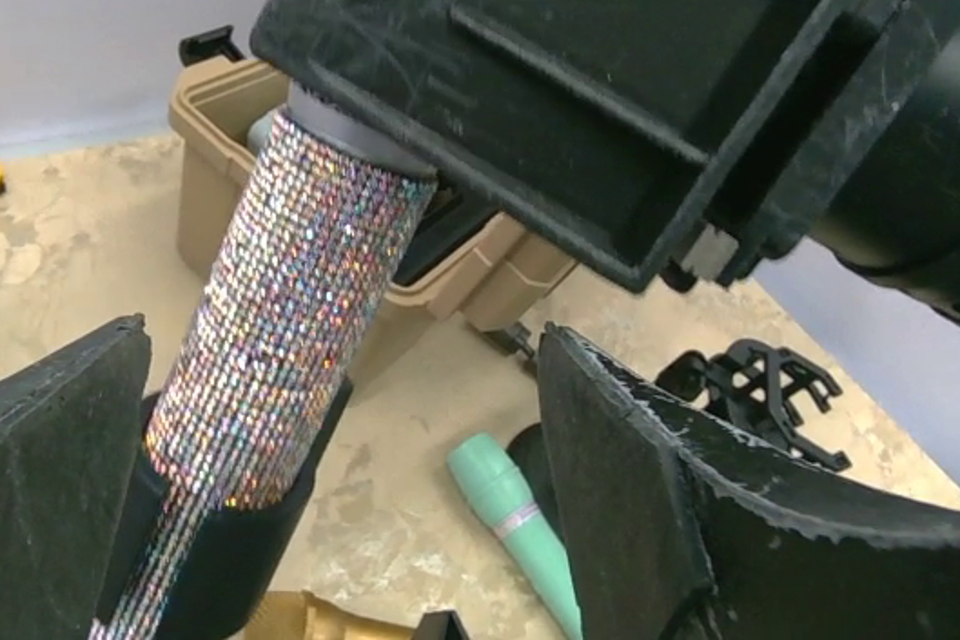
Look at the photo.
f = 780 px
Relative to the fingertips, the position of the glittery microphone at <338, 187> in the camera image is higher.
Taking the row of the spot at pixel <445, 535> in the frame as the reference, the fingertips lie above it.
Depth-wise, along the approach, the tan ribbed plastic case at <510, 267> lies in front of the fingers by 17.2cm.
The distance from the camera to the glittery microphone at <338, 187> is 15.7cm.
